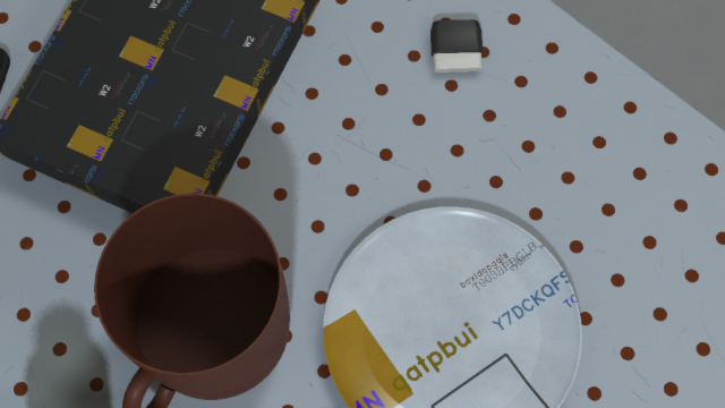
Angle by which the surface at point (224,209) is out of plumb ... 0°
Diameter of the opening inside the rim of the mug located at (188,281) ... 9.6 cm
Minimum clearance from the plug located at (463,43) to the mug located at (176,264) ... 16.9 cm
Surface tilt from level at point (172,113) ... 0°
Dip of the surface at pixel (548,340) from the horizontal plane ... 15°
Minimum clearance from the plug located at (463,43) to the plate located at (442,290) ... 9.6 cm
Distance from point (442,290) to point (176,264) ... 16.4 cm
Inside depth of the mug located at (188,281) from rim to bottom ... 9.3 cm
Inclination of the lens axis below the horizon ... 71°
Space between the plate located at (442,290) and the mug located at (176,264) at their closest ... 2.0 cm
